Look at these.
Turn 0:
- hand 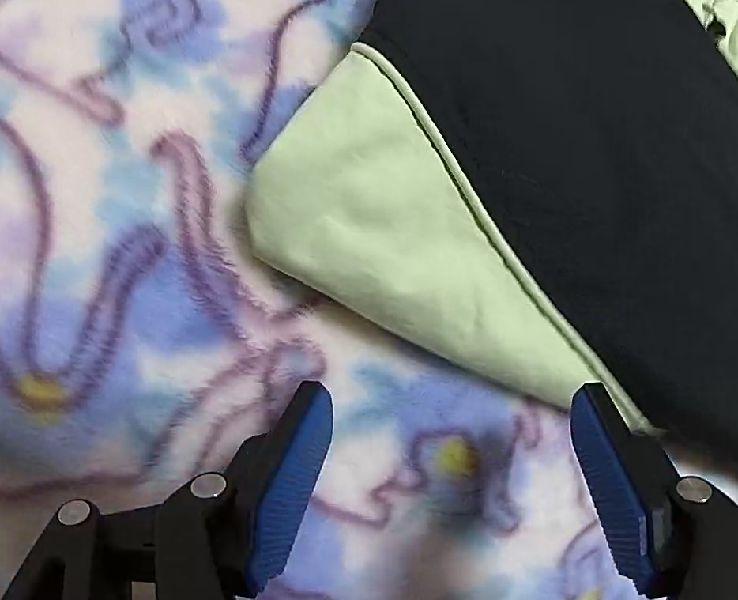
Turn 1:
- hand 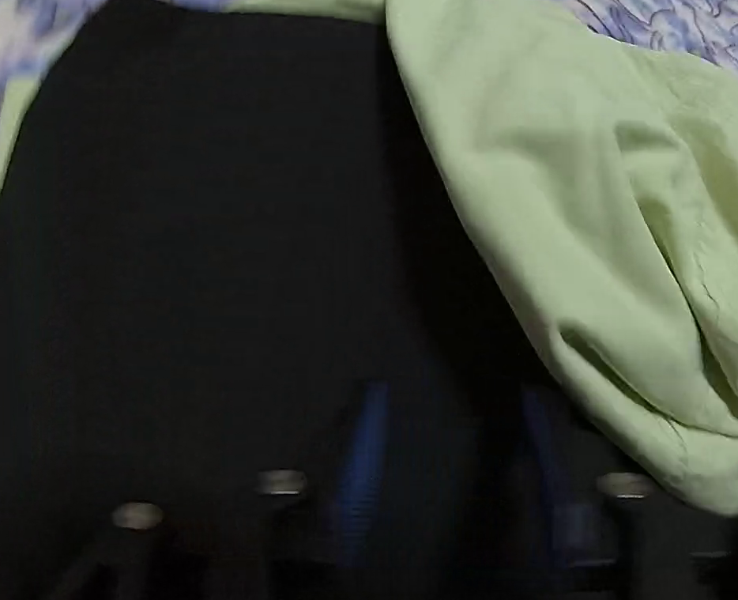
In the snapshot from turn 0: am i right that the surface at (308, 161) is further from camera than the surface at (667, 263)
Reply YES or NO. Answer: NO
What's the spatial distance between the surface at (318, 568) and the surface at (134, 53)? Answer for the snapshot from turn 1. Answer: 17.8 cm
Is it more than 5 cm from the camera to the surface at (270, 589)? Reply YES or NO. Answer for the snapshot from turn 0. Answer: YES
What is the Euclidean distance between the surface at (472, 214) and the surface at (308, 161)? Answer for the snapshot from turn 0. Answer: 4.9 cm
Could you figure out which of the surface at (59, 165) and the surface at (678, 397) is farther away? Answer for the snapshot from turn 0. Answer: The surface at (678, 397)
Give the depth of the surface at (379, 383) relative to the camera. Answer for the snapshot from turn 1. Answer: 13.4 cm
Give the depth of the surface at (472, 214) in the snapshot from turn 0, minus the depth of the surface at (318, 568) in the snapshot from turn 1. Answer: 6.6 cm
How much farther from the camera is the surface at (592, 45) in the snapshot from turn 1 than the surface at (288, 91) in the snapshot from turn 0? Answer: 2.9 cm
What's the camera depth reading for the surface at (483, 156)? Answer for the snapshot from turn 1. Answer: 14.2 cm
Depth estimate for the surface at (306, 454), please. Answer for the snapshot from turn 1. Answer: 12.5 cm
